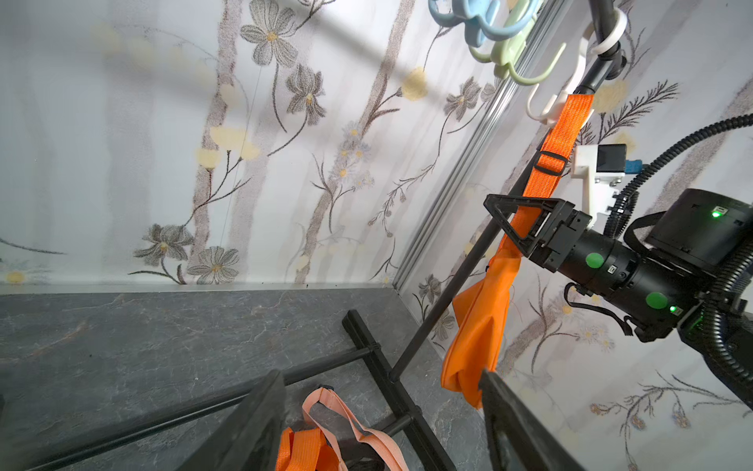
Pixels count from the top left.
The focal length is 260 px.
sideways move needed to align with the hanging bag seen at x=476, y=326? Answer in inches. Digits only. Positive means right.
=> 4.6
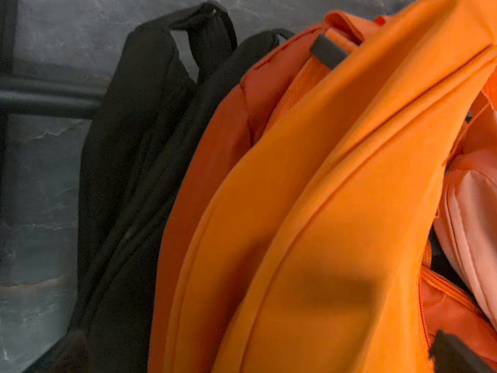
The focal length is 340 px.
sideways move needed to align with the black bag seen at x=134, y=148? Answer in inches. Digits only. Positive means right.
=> -2.5
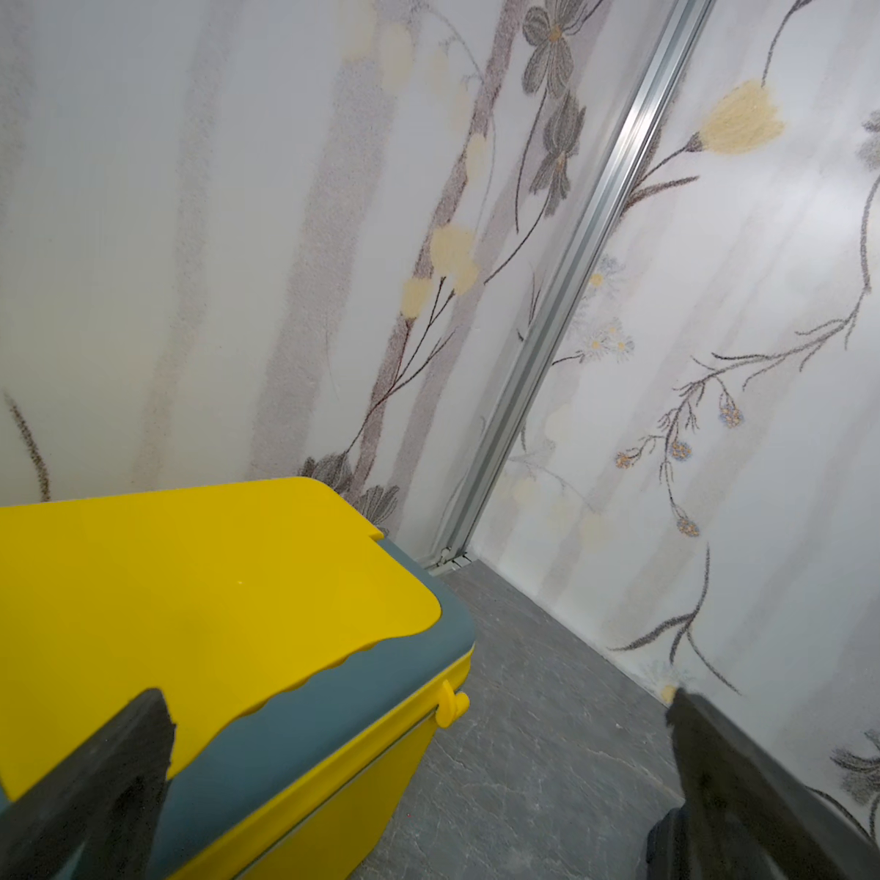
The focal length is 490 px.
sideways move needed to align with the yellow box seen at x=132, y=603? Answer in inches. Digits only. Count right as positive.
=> -3.9
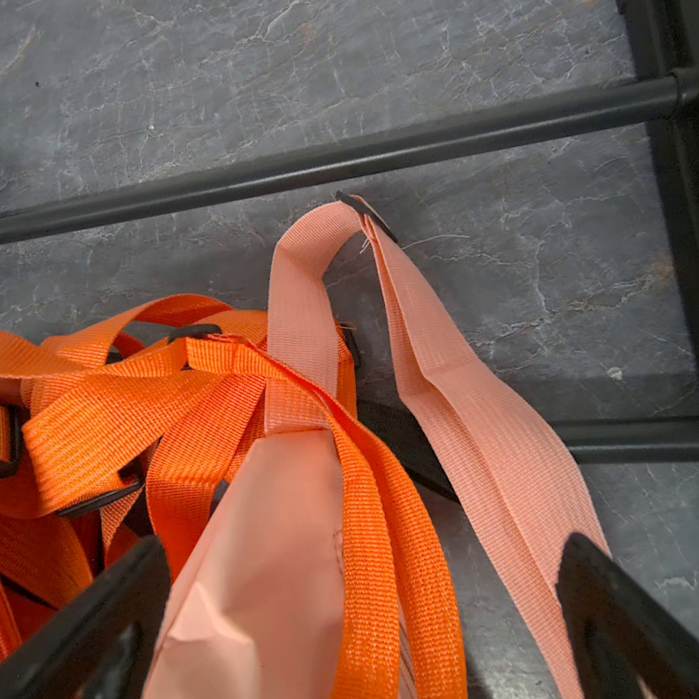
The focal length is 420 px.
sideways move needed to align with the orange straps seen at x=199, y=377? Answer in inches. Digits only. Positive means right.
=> -2.8
